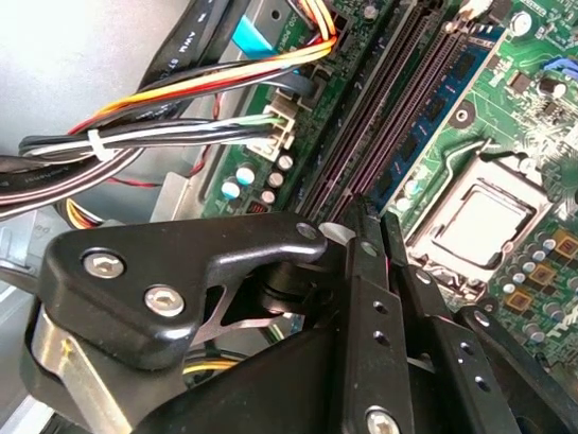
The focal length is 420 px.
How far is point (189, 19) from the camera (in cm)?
11.0
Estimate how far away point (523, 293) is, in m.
0.22
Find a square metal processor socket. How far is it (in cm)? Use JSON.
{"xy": [493, 206], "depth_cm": 19.2}
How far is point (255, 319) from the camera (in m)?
0.11
